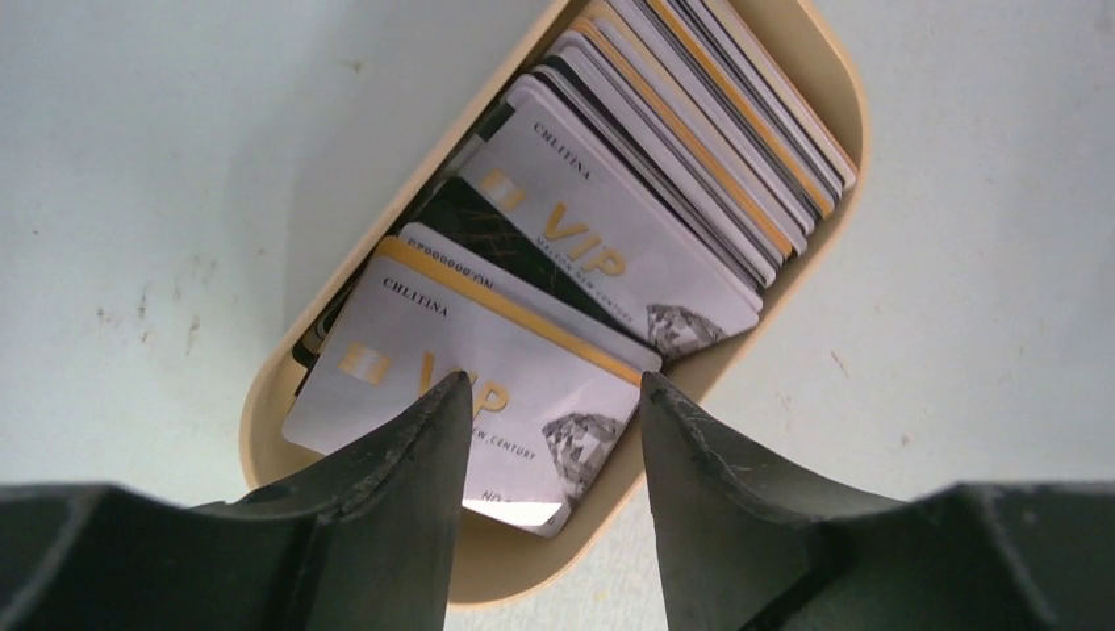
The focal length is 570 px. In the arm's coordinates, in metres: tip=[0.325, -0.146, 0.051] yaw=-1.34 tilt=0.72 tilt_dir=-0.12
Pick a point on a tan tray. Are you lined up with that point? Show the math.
Tan tray: pixel (509, 561)
Going straight down, the gripper lands at: (545, 373)
Error right in the picture ≈ -0.011 m
Error up in the picture ≈ -0.057 m
Picture right, in the arm's axes = (cos(yaw), sin(yaw)) = (cos(-1.34), sin(-1.34)) = (0.229, -0.973)
Picture up, in the arm's axes = (-sin(yaw), cos(yaw)) = (0.973, 0.229)
Move = error right × picture right + error up × picture up = -0.011 × (0.229, -0.973) + (-0.057) × (0.973, 0.229) = (-0.058, -0.002) m
New position = tip + move = (0.325, -0.146) + (-0.058, -0.002) = (0.267, -0.148) m
Distance to move = √((-0.058)² + (-0.002)²) = 0.058 m
Lined up (within 0.02 m)? 0.058 ≥ 0.02, so no
